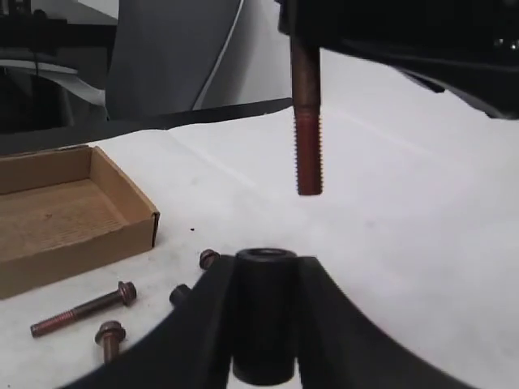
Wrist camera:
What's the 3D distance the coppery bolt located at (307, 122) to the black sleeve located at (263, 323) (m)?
0.062 m

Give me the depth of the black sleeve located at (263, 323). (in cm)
10.3 cm

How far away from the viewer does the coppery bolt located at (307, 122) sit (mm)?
127 mm

